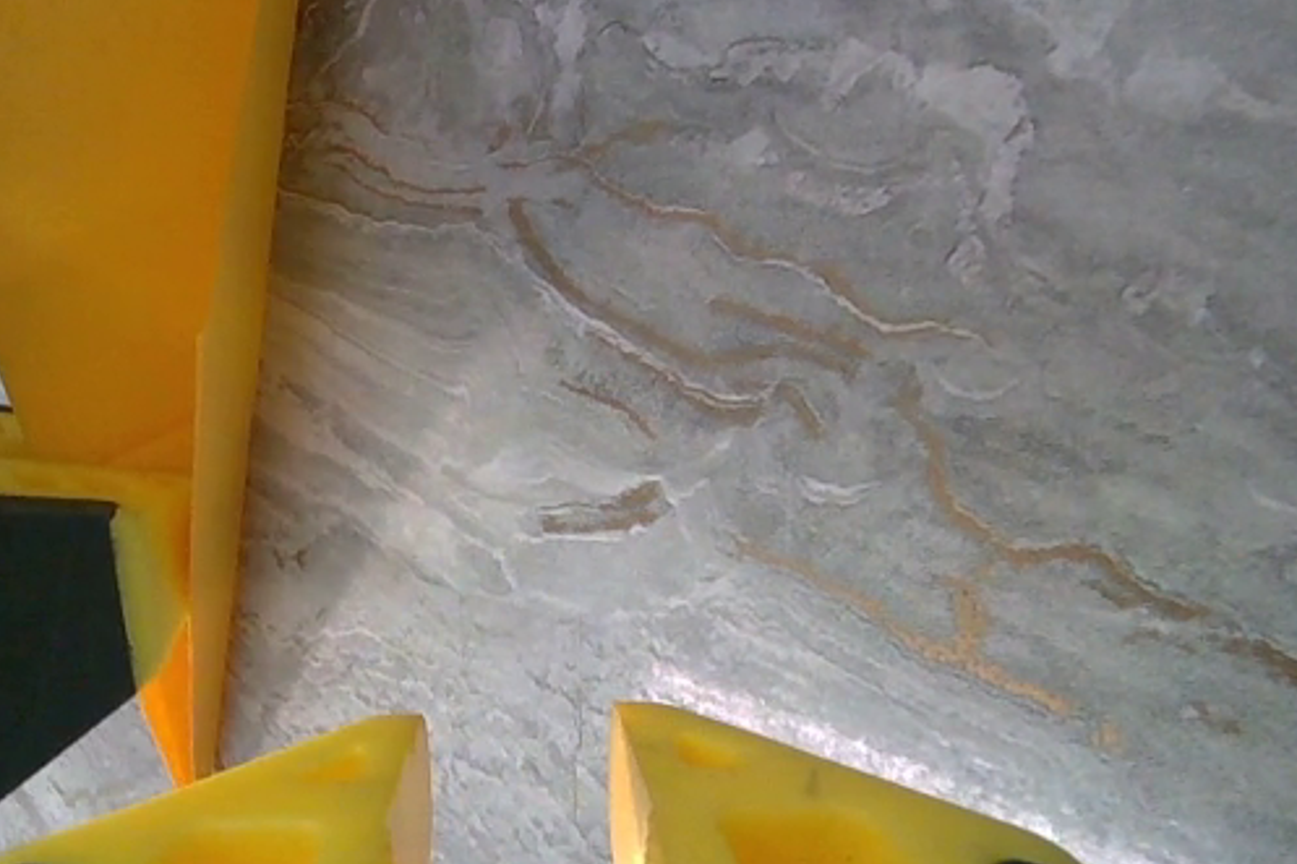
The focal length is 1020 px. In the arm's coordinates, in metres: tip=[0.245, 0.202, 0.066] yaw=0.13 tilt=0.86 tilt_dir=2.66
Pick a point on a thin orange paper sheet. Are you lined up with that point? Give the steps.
Thin orange paper sheet: at (74, 32)
Spot straight below the gripper: (797, 644)
Error right in the image ≈ -0.107 m
Error up in the image ≈ 0.096 m
Image right, in the arm's axes = (cos(yaw), sin(yaw)) = (cos(0.13), sin(0.13)) = (0.992, 0.130)
Image up, in the arm's axes = (-sin(yaw), cos(yaw)) = (-0.130, 0.992)
Move = error right × image right + error up × image up = -0.107 × (0.992, 0.130) + 0.096 × (-0.130, 0.992) = (-0.119, 0.081) m
Target = tip + move = (0.245, 0.202) + (-0.119, 0.081) = (0.126, 0.283) m
Length of the move = √((-0.119)² + 0.081²) = 0.144 m
Lined up (within 0.02 m)? 0.144 ≥ 0.02, so no
